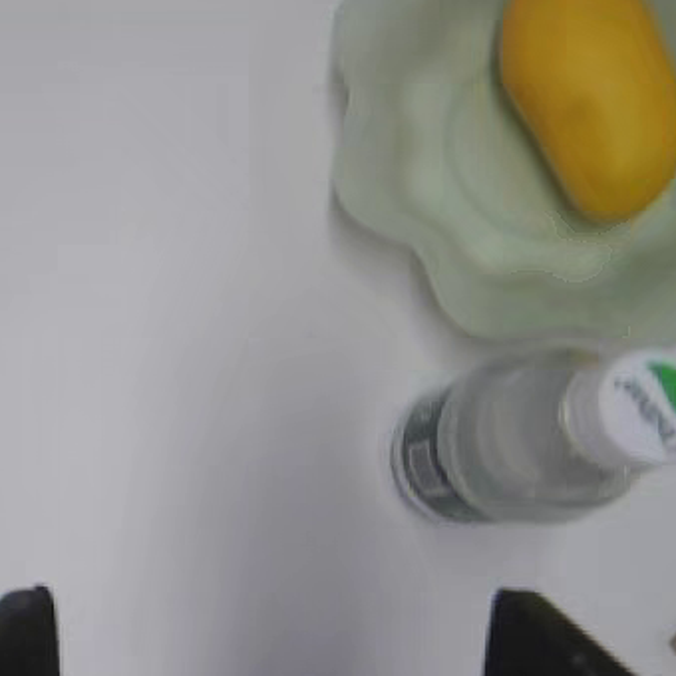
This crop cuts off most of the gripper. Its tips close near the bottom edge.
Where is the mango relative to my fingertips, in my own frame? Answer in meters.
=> 0.133 meters right, 0.055 meters up and 0.320 meters forward.
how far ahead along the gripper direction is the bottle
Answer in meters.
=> 0.170 meters.
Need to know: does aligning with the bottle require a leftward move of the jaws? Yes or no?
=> No.
